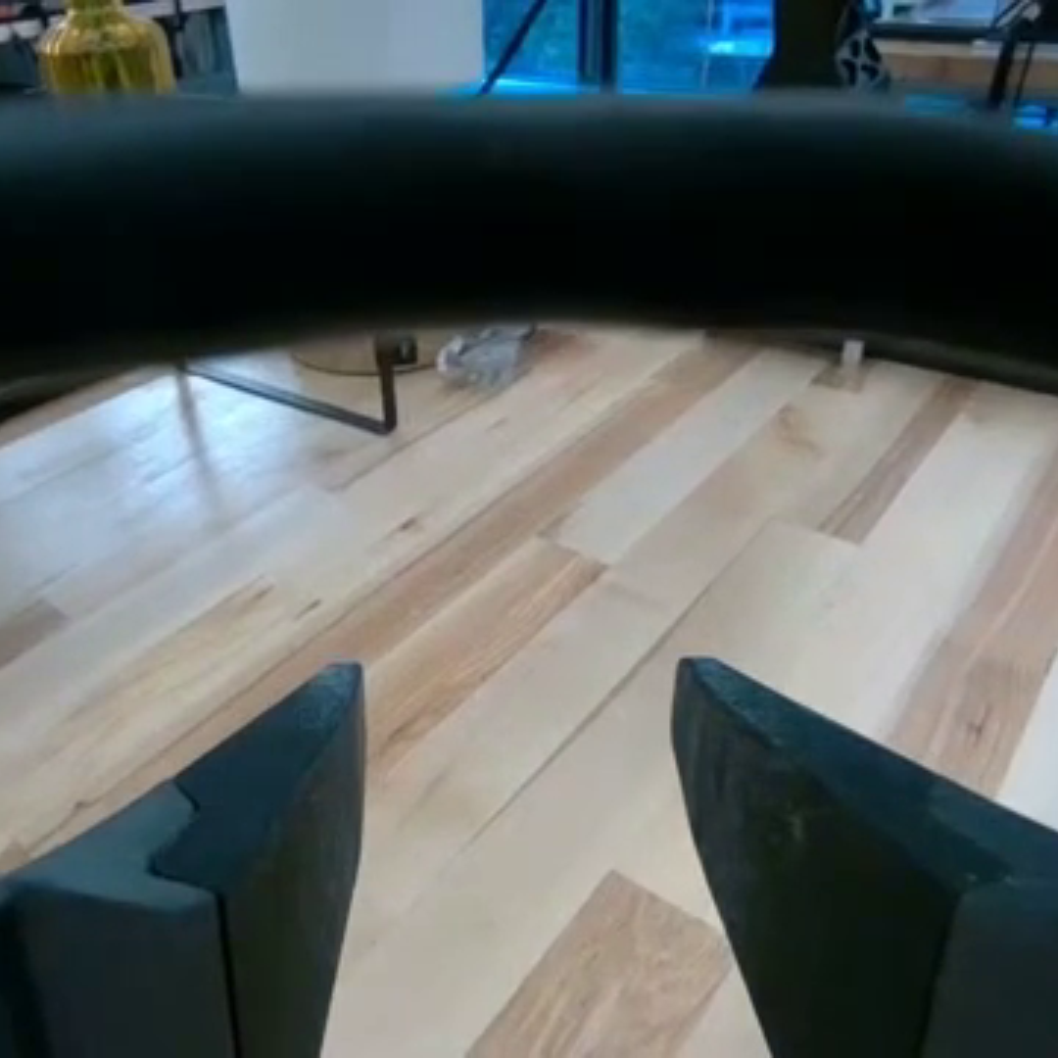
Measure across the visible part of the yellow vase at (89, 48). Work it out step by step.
Real size ~ 5.9 cm
Edge pixels: (39, 48), (168, 48)
Apparent size = 168 - 39 = 129 px
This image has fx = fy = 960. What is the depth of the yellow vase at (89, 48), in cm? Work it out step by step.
Depth = focal length * real size / apparent size = 960 * 5.9 / 129 = 43.9 cm
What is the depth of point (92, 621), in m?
0.435
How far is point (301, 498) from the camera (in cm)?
51.4
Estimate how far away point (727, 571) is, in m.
0.439
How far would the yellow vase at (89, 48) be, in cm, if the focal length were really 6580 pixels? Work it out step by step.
Depth = focal length * real size / apparent size = 6580 * 5.9 / 129 = 300.9 cm
